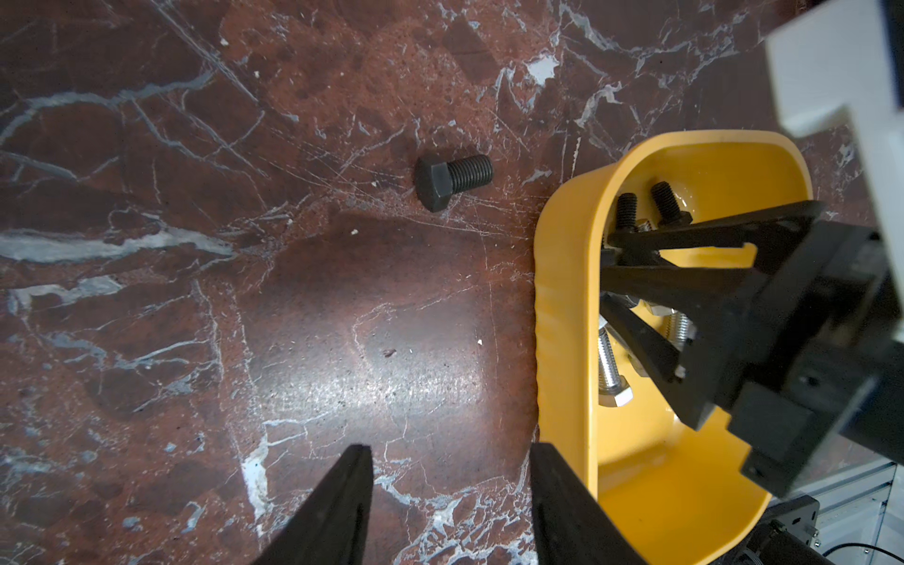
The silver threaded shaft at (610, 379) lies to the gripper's right.
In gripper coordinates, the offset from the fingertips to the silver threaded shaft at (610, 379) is 4.3 inches right, 2.6 inches down and 4.0 inches forward.
